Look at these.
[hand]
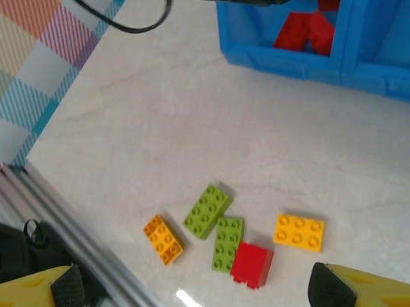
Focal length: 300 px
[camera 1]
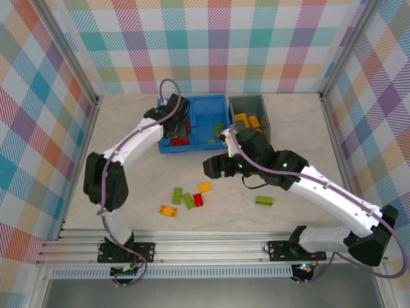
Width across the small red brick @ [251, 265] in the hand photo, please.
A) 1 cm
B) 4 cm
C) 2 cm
B) 4 cm
